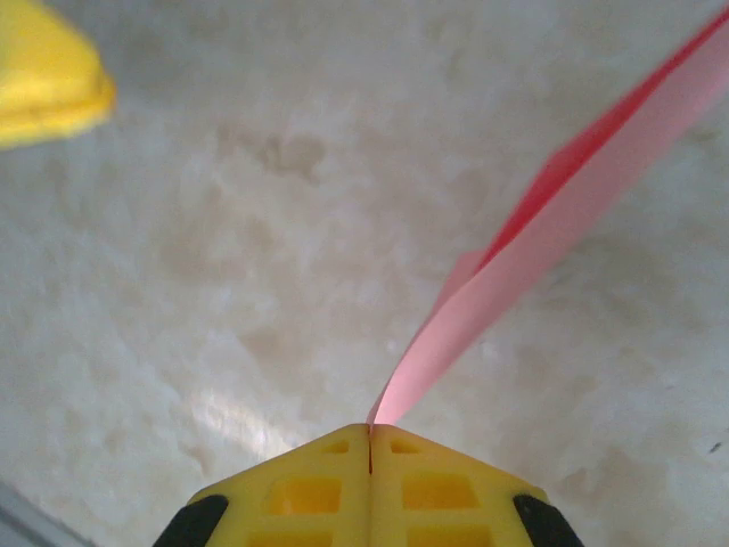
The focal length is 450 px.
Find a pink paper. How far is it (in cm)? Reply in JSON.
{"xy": [581, 181], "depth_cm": 23.9}
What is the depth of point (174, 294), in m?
0.283
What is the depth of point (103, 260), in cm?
29.7
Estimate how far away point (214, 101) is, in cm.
28.7
